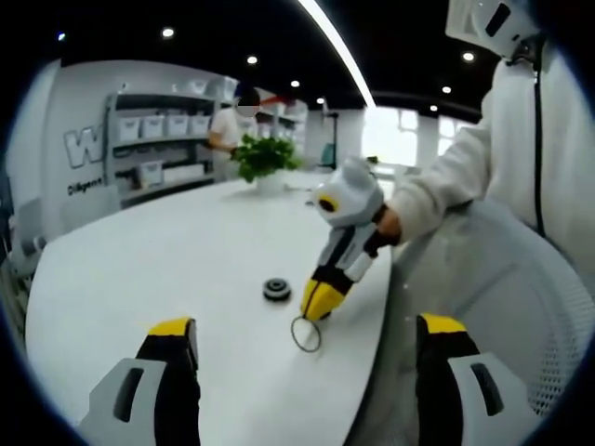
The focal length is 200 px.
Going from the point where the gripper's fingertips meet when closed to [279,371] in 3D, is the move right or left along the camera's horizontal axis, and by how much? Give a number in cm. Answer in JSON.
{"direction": "left", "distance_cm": 2.8}

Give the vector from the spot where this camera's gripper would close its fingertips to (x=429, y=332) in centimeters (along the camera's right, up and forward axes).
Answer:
(6.3, 0.3, -3.7)

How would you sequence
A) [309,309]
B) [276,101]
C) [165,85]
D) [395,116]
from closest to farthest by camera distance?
[309,309] → [165,85] → [276,101] → [395,116]

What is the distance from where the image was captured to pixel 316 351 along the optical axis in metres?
0.196

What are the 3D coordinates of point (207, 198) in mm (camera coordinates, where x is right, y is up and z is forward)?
(-472, 148, 895)

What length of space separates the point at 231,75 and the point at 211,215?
137.62 inches

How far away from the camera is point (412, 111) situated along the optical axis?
3.857 metres

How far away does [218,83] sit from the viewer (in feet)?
6.611

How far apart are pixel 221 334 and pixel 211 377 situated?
0.064m

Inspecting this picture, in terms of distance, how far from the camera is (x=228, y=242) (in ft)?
1.493

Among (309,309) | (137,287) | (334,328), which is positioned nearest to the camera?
(309,309)

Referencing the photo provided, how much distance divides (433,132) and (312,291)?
17.922 ft

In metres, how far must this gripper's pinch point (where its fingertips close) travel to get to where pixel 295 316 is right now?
0.150

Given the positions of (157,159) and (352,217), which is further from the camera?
(157,159)

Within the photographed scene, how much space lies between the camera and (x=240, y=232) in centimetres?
51.2

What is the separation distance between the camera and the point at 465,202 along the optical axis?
250 millimetres

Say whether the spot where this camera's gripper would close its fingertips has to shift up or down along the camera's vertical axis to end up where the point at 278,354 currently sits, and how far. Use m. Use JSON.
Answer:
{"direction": "down", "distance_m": 0.085}

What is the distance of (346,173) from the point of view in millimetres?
213

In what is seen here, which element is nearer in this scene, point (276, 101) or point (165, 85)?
point (165, 85)

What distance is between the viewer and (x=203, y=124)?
1.961m

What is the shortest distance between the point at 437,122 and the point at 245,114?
4.799 metres

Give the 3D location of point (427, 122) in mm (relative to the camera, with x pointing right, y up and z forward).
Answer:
(3173, 2706, 3779)

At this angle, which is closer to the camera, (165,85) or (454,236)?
(454,236)

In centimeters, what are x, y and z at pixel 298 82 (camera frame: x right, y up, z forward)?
(-9.5, 350.9, 381.5)

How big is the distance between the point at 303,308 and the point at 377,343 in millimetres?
106

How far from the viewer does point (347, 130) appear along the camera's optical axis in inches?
186.20

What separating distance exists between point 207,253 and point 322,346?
0.315 meters
